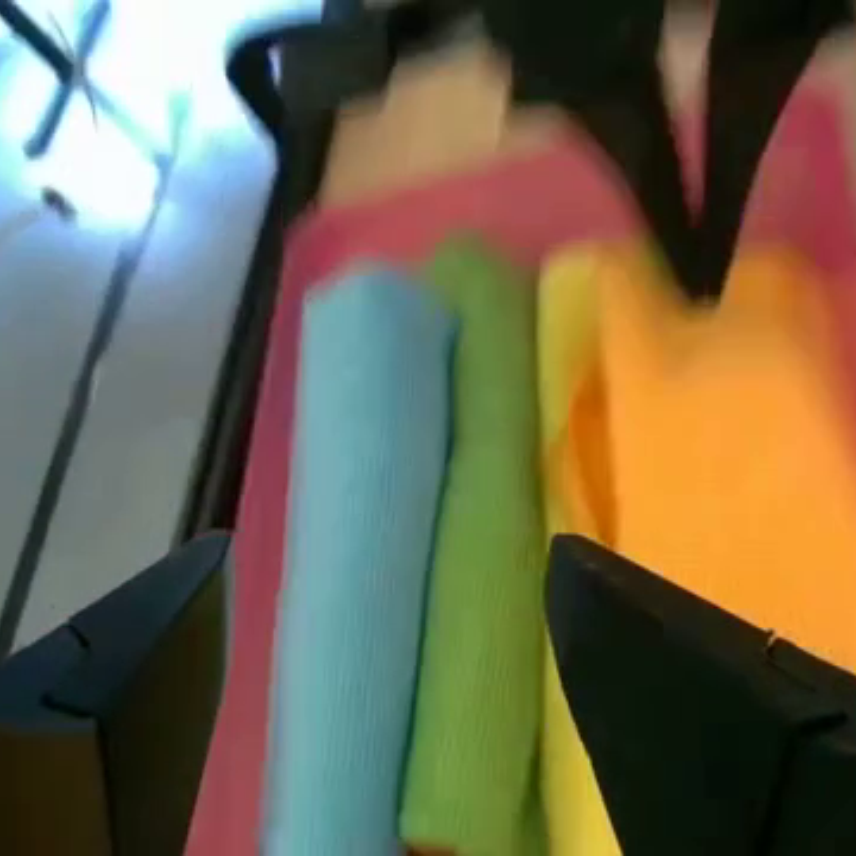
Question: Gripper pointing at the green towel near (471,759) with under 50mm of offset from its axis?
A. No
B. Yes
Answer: A

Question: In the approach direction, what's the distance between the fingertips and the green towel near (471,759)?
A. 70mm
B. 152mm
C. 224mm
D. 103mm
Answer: A

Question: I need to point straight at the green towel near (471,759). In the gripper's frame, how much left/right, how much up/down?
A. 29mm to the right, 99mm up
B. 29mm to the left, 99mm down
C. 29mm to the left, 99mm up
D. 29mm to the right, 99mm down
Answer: D

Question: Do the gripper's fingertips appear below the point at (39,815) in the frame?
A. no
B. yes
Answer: A

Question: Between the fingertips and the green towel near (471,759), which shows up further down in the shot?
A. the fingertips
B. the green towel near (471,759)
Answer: B

